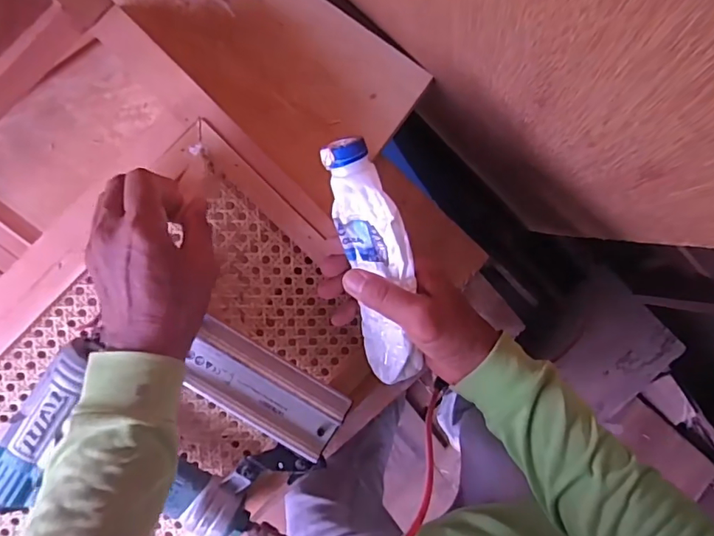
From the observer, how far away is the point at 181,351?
0.366 m

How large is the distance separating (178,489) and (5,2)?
40.9cm

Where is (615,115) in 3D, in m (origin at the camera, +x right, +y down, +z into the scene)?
(0.129, -0.076, 0.245)

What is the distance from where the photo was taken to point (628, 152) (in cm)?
27.1

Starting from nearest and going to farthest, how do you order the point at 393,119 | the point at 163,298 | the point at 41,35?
the point at 163,298
the point at 41,35
the point at 393,119

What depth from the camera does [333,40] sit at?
1.760ft

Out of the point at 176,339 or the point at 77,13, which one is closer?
the point at 176,339

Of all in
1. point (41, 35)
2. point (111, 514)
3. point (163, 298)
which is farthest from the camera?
point (41, 35)

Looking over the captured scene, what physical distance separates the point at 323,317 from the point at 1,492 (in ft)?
0.968

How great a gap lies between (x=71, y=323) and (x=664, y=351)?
1405mm

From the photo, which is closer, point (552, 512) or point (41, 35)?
point (552, 512)

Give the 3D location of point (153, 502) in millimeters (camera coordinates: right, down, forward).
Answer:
(-133, 154, 334)

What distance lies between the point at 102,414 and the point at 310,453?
0.177m

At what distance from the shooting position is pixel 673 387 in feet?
4.390

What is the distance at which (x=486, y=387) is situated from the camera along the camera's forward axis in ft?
1.209

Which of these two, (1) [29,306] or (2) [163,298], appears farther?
(1) [29,306]

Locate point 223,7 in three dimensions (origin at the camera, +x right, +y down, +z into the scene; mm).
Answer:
(-144, -282, 547)

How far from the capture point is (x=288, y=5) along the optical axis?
1.776 ft

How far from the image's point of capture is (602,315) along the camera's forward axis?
1381mm

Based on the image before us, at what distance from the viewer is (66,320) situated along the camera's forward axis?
457mm

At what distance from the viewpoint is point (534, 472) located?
1.197 feet

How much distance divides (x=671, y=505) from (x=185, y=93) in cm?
47.8

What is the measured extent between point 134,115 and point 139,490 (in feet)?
1.290
